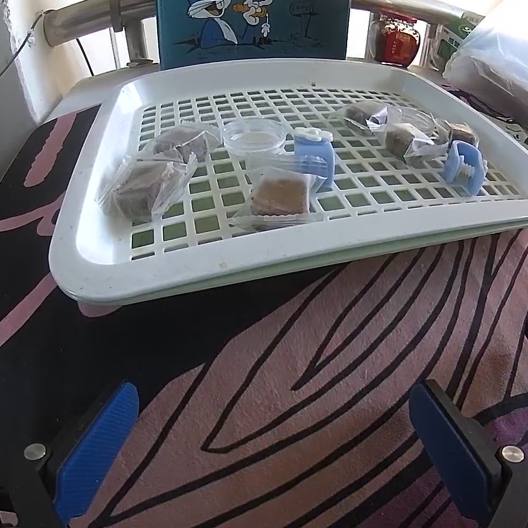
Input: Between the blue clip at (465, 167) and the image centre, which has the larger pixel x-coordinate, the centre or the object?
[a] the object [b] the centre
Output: [a] the object
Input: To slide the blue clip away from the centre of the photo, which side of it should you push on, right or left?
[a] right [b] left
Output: [b] left
